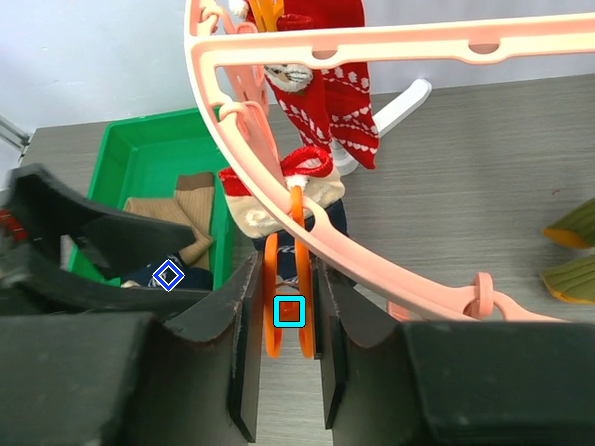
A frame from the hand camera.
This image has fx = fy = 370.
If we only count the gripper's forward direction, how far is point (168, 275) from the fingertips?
17.7cm
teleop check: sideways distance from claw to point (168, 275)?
left 17.4cm
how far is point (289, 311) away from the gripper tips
2.0cm
